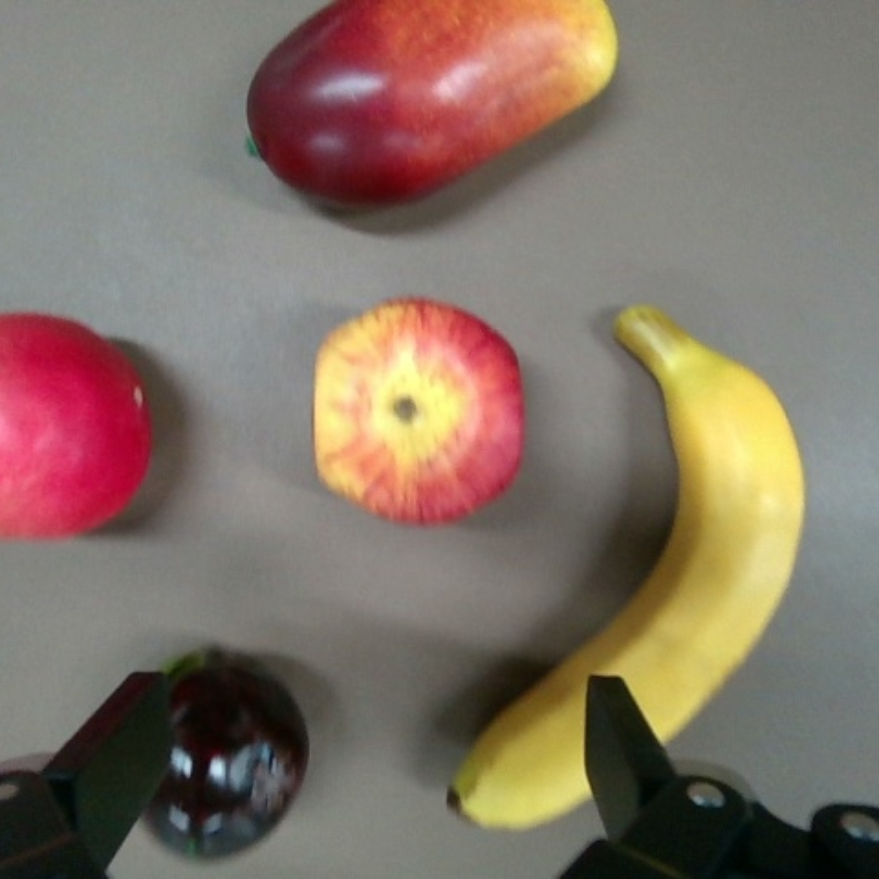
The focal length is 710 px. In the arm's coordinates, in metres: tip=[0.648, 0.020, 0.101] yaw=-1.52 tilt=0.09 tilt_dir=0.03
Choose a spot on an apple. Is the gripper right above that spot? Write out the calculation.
Apple: at (416, 412)
Going straight down, the gripper lands at: (394, 614)
Gap right in the image ≈ 0.011 m
Gap up in the image ≈ 0.072 m
Image right, in the arm's axes = (cos(yaw), sin(yaw)) = (cos(-1.52), sin(-1.52)) = (0.051, -0.999)
Image up, in the arm's axes = (-sin(yaw), cos(yaw)) = (0.999, 0.051)
Move = gap right × image right + gap up × image up = 0.011 × (0.051, -0.999) + 0.072 × (0.999, 0.051) = (0.072, -0.007) m
Target = tip + move = (0.648, 0.020) + (0.072, -0.007) = (0.720, 0.013) m
Distance to move = √(0.072² + (-0.007)²) = 0.072 m
Lined up (within 0.02 m)? 0.072 ≥ 0.02, so no
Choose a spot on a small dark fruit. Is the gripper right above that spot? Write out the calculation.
Small dark fruit: at (235, 751)
Going straight down, the gripper lands at: (394, 614)
Gap right in the image ≈ -0.049 m
Gap up in the image ≈ -0.033 m
Image right, in the arm's axes = (cos(yaw), sin(yaw)) = (cos(-1.52), sin(-1.52)) = (0.051, -0.999)
Image up, in the arm's axes = (-sin(yaw), cos(yaw)) = (0.999, 0.051)
Move = gap right × image right + gap up × image up = -0.049 × (0.051, -0.999) + (-0.033) × (0.999, 0.051) = (-0.035, 0.047) m
Target = tip + move = (0.648, 0.020) + (-0.035, 0.047) = (0.613, 0.067) m
Distance to move = √((-0.035)² + 0.047²) = 0.059 m
Lined up (within 0.02 m)? 0.059 ≥ 0.02, so no
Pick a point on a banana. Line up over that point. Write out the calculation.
Banana: at (691, 586)
Going straight down, the gripper lands at: (394, 614)
Gap right in the image ≈ 0.100 m
Gap up in the image ≈ 0.014 m
Image right, in the arm's axes = (cos(yaw), sin(yaw)) = (cos(-1.52), sin(-1.52)) = (0.051, -0.999)
Image up, in the arm's axes = (-sin(yaw), cos(yaw)) = (0.999, 0.051)
Move = gap right × image right + gap up × image up = 0.100 × (0.051, -0.999) + 0.014 × (0.999, 0.051) = (0.019, -0.099) m
Target = tip + move = (0.648, 0.020) + (0.019, -0.099) = (0.667, -0.079) m
Distance to move = √(0.019² + (-0.099)²) = 0.101 m
Lined up already (within 0.02 m)? 0.101 ≥ 0.02, so no
